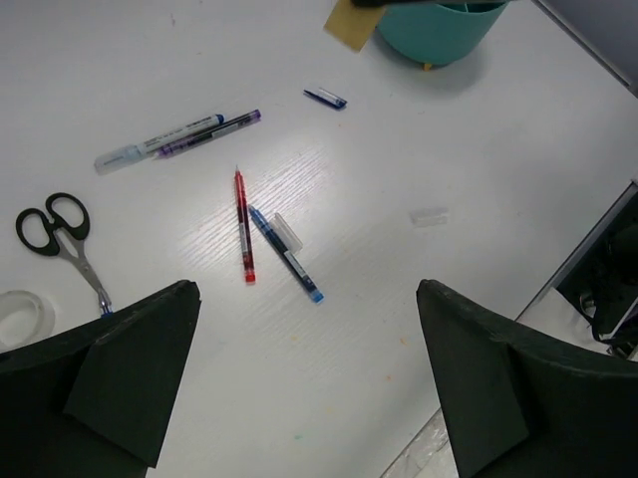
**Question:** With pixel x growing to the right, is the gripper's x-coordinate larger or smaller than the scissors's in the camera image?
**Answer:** larger

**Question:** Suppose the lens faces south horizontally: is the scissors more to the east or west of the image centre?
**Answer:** east

